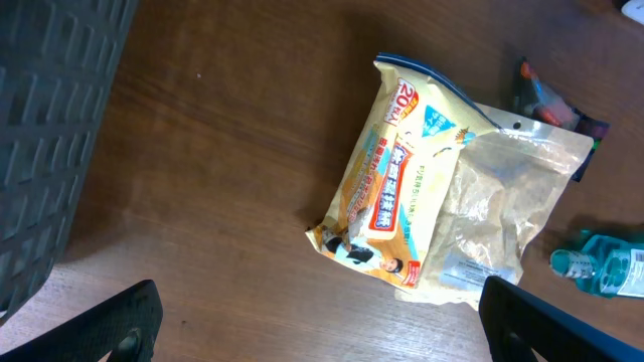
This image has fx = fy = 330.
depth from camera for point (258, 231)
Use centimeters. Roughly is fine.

34

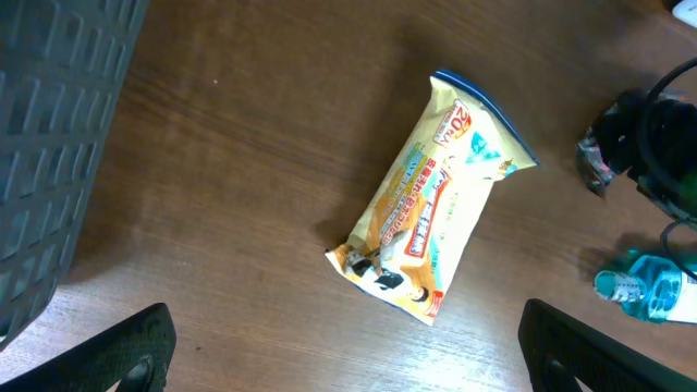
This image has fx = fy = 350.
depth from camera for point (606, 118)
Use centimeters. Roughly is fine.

34

